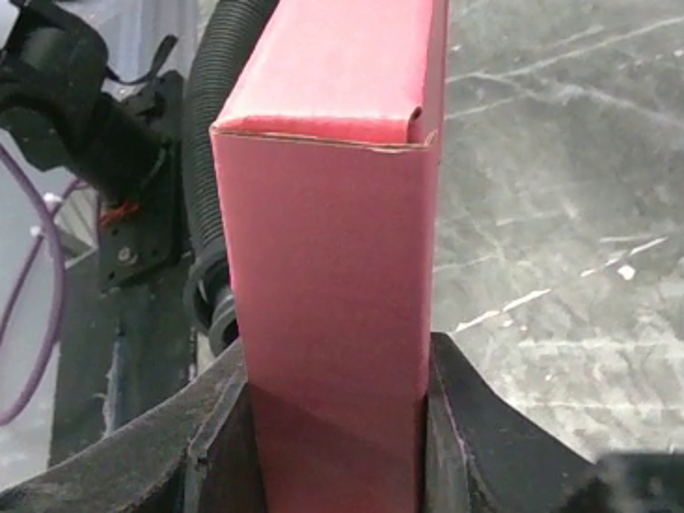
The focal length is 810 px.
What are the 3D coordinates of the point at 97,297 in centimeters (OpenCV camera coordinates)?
(-17.2, 2.9, 58.3)

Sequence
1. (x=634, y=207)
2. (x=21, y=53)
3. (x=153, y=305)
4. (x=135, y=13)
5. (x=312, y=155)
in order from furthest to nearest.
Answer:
1. (x=135, y=13)
2. (x=153, y=305)
3. (x=21, y=53)
4. (x=634, y=207)
5. (x=312, y=155)

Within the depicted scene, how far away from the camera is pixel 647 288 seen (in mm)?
357

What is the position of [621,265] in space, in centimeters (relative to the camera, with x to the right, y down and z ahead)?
(13.0, 0.4, 37.0)

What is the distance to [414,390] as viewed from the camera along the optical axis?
111 millimetres

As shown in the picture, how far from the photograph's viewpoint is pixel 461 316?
406 mm

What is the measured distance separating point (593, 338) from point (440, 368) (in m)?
0.266

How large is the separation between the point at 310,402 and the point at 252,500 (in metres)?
0.016

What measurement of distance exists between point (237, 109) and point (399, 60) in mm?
22

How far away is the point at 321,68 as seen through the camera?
0.100 meters

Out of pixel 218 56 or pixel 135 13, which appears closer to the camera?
pixel 218 56

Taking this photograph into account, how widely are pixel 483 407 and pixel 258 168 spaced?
0.040 m

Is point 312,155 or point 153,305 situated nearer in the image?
point 312,155

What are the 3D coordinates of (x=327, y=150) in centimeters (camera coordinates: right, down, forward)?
(-0.2, -1.2, 9.0)

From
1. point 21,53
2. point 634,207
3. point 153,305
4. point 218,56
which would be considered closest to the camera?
point 634,207

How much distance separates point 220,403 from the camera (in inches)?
4.08

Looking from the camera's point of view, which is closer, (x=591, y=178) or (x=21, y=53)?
(x=591, y=178)

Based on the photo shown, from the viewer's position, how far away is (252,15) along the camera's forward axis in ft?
1.975

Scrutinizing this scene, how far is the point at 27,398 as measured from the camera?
56.6 centimetres

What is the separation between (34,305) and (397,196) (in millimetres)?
590

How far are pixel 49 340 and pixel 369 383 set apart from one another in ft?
1.681

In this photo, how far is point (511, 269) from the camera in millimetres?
403

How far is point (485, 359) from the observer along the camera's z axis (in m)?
0.387
